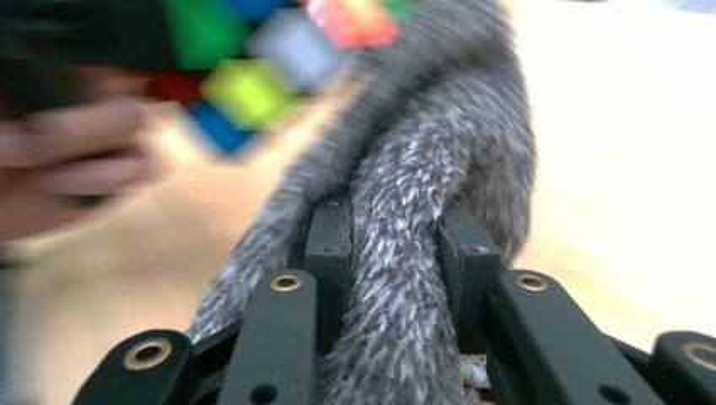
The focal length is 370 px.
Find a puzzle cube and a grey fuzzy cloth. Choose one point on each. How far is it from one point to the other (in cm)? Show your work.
Puzzle cube: at (245, 88), depth ~ 9.9 cm
Grey fuzzy cloth: at (428, 144), depth ~ 9.2 cm
Gap in the image plane ~ 5.0 cm
Depth gap = 9.9 - 9.2 = 0.7 cm
Straight-line distance = sqrt(gap in the image plane**2 + depth gap**2) = sqrt(5.0**2 + 0.7**2) = 5.0 cm
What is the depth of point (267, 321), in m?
0.058
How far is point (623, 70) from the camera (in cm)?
31.1
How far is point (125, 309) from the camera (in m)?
0.216
